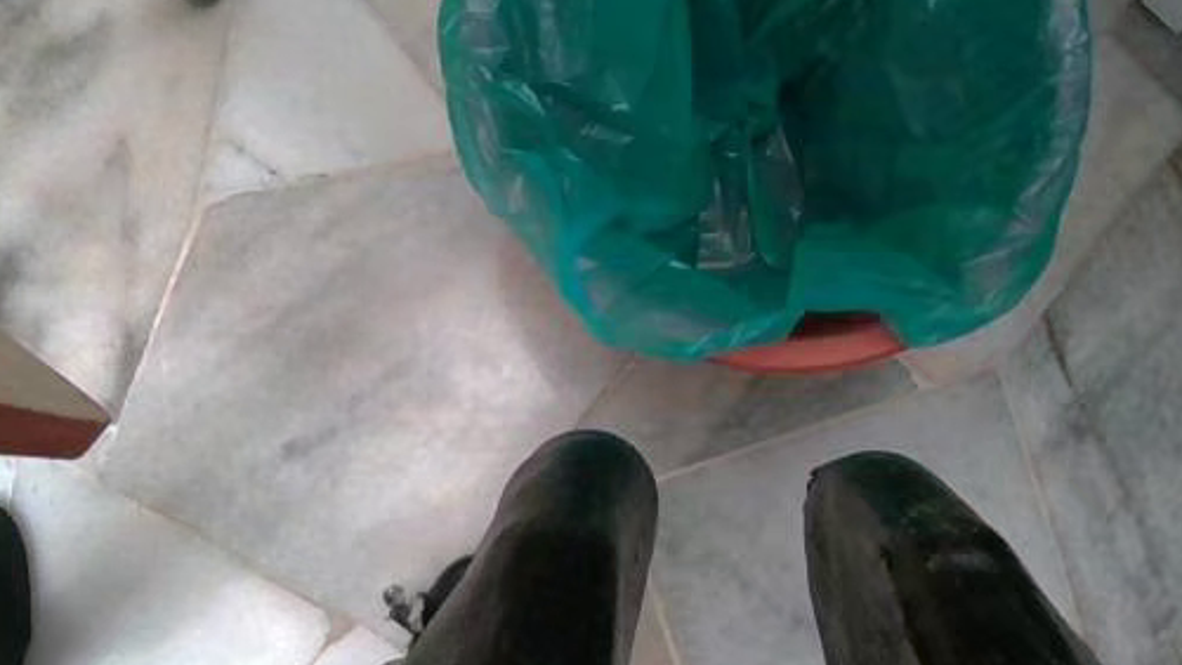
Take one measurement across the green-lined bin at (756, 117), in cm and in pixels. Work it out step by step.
Physical size ≈ 26.8 cm
Edges: (449, 117), (1086, 117)
Apparent size = 1086 - 449 = 637 px
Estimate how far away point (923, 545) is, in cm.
7.3
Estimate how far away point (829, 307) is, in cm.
40.5
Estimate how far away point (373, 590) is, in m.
0.635
